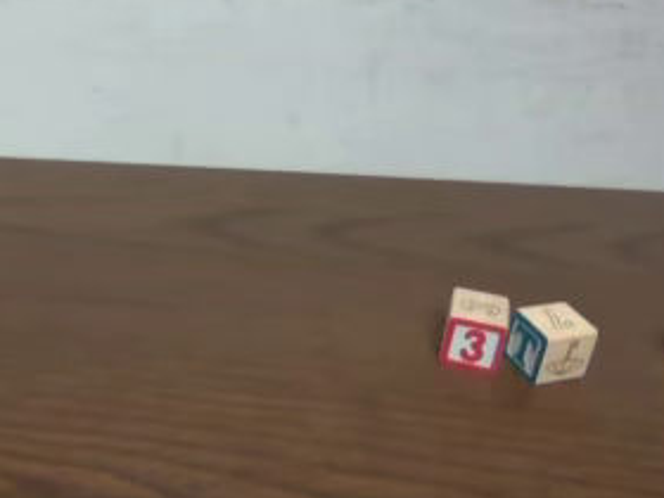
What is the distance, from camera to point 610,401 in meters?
0.413

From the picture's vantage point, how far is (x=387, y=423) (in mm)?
376

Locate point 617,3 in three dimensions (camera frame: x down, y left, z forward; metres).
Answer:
(-0.174, -0.200, 0.594)

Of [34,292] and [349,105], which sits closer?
[34,292]

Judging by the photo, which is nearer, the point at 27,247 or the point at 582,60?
the point at 27,247

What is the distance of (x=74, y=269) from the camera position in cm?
47.0

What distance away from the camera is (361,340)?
0.436 meters

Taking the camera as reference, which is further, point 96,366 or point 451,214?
point 451,214

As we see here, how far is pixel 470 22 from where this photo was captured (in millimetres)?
590

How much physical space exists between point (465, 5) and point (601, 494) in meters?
0.366

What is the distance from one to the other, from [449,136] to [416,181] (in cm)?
4.3

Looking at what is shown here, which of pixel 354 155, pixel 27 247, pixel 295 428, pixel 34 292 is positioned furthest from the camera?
pixel 354 155

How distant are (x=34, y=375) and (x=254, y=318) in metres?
0.128

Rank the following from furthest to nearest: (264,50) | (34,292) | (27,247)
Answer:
(264,50), (27,247), (34,292)

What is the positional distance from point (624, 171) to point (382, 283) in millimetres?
270

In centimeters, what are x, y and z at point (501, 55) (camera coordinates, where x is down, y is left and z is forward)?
(-14.2, -12.2, 60.3)

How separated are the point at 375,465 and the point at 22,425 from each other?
16.5 cm

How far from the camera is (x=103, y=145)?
61.0cm

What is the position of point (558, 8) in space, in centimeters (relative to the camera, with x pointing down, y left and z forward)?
(-17.2, -15.9, 59.1)

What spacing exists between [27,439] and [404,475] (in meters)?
0.172

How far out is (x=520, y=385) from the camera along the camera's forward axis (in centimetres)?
41.6

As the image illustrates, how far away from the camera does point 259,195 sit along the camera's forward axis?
23.04 inches

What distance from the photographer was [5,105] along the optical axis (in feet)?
1.929
